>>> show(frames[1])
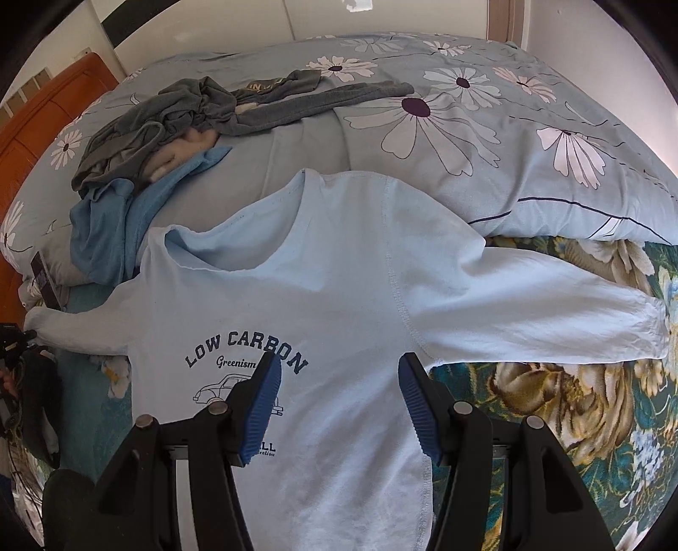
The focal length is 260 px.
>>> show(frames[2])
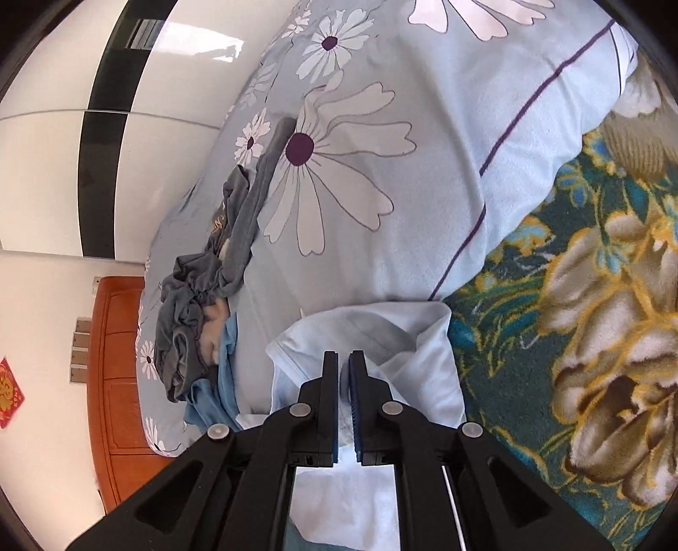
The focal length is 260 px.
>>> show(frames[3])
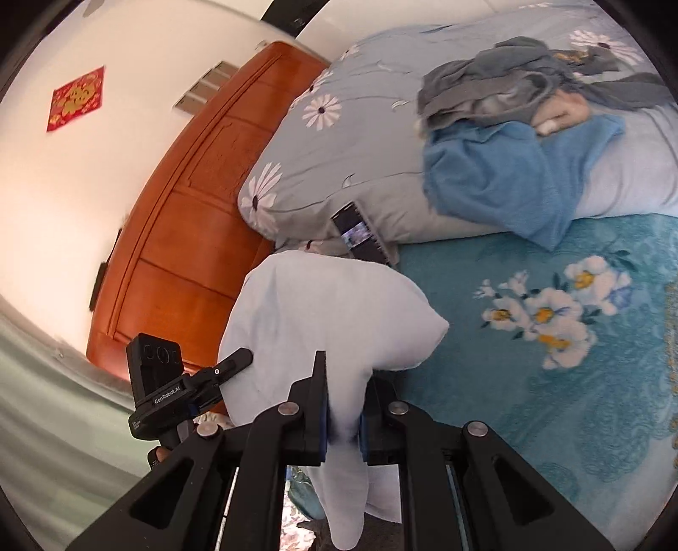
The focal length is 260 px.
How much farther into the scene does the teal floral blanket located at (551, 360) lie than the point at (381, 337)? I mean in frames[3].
10.2 centimeters.
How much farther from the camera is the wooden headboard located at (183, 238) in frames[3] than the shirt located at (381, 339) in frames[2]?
56.5 centimeters.
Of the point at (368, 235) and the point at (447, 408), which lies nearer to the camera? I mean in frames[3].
The point at (447, 408).
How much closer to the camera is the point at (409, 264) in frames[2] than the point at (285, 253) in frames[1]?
9.1 centimeters.
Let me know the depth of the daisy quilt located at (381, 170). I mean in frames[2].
12.8 centimeters.
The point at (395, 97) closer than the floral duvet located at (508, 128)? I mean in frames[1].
No.
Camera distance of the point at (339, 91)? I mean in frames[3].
64.5 centimeters.
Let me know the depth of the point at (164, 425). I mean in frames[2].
65.2 centimeters.
